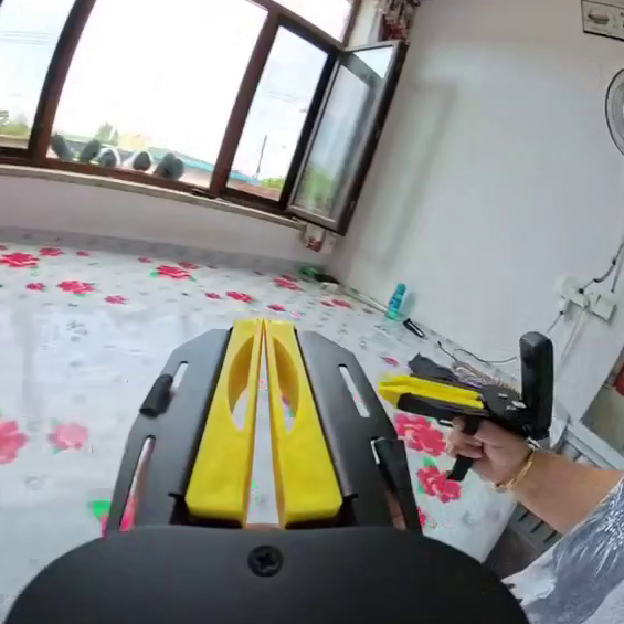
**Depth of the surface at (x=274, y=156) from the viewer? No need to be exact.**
Roughly 224 centimeters.

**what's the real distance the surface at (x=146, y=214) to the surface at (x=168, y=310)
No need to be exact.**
Looks like 92 centimeters.

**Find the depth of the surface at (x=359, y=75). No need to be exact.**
That's 215 centimeters.

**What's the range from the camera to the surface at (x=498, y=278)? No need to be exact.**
Approximately 180 centimeters.

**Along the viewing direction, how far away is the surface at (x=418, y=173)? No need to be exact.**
It's roughly 209 centimeters from the lens.

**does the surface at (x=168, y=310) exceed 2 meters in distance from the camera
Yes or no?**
No

